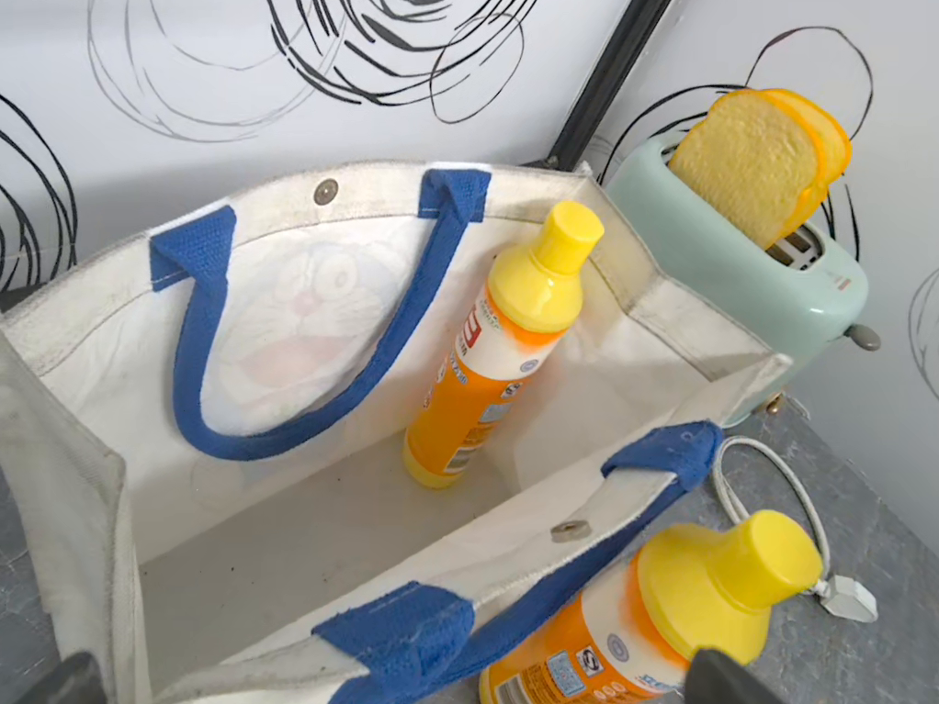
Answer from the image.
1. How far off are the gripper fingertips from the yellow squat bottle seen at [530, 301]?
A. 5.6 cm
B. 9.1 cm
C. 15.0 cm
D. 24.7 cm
D. 24.7 cm
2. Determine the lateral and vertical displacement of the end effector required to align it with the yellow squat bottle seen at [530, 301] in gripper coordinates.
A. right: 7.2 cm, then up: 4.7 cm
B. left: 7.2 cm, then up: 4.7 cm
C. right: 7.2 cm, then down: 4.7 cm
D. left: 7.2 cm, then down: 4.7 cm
C. right: 7.2 cm, then down: 4.7 cm
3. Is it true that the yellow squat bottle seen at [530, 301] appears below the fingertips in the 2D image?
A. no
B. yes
A. no
